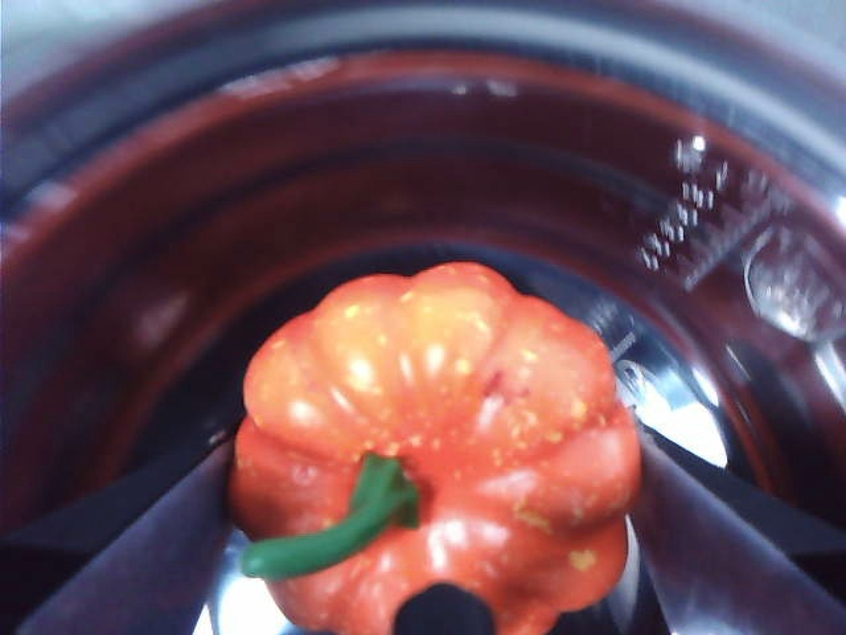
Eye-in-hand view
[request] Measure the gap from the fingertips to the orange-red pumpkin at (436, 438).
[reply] About 0.030 metres from the orange-red pumpkin at (436, 438).
